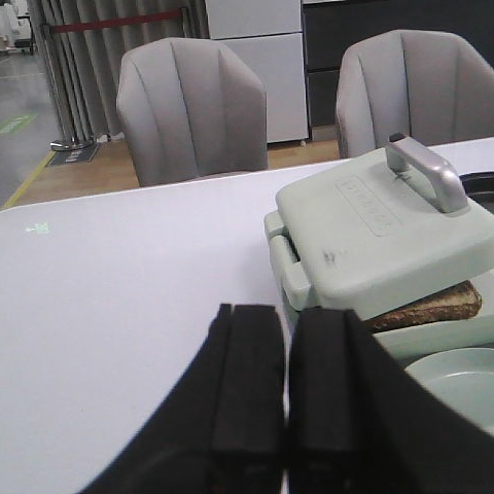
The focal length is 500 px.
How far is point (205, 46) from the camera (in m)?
1.734
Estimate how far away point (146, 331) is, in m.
0.541
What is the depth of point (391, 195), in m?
0.503
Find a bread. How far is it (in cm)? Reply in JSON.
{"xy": [455, 303], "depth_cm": 41.8}
